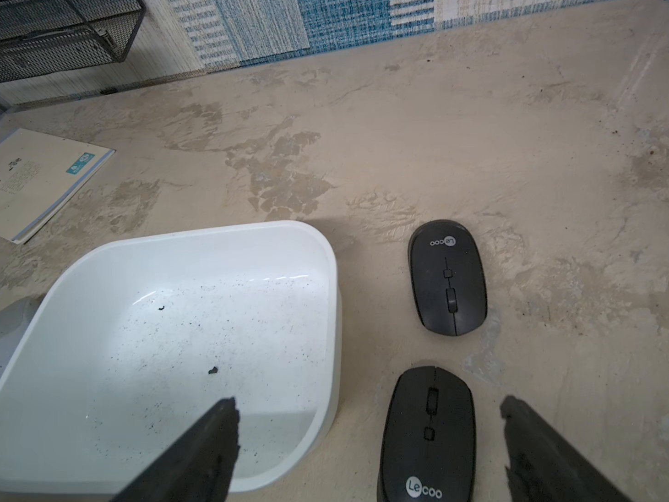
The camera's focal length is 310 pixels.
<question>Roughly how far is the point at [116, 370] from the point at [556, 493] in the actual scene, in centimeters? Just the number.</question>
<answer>35.3</answer>
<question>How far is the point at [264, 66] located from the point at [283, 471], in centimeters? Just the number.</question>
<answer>54.3</answer>
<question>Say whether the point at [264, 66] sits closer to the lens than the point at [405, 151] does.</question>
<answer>No</answer>
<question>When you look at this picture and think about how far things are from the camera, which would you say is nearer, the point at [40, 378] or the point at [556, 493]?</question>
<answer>point at [556, 493]</answer>
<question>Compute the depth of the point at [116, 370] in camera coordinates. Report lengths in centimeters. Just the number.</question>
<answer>31.2</answer>
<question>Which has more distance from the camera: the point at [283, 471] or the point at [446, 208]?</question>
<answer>point at [446, 208]</answer>
